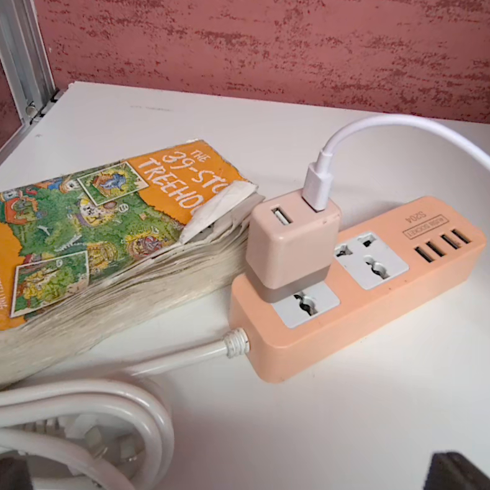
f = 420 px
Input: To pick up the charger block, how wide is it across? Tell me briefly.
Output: Maybe 4.5 centimeters.
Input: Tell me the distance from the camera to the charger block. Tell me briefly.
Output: 19.5 centimeters from the camera.
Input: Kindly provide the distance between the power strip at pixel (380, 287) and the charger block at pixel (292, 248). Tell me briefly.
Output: It's about 6.7 centimeters.
